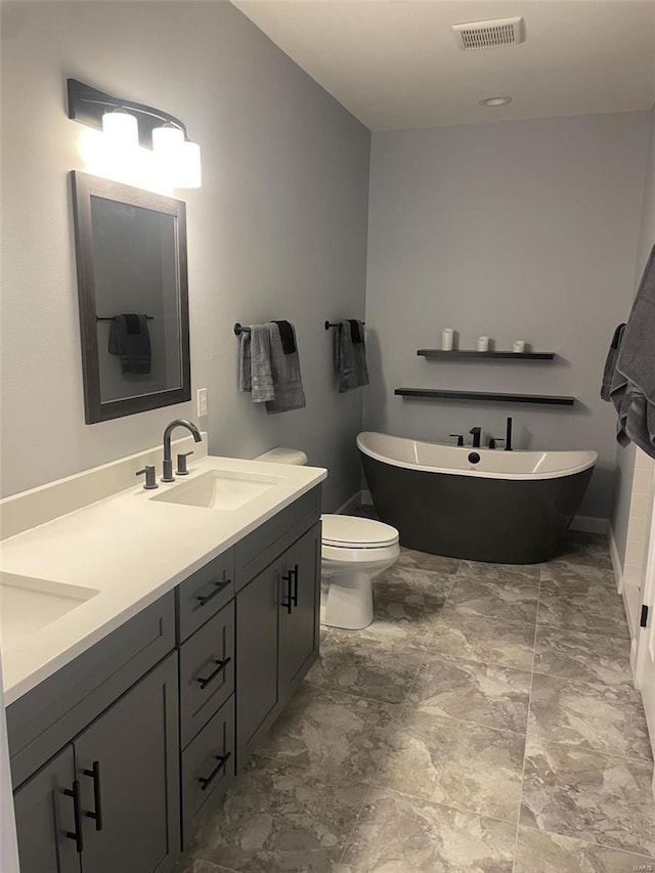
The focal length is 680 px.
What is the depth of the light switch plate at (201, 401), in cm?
278.1
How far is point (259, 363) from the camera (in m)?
3.039
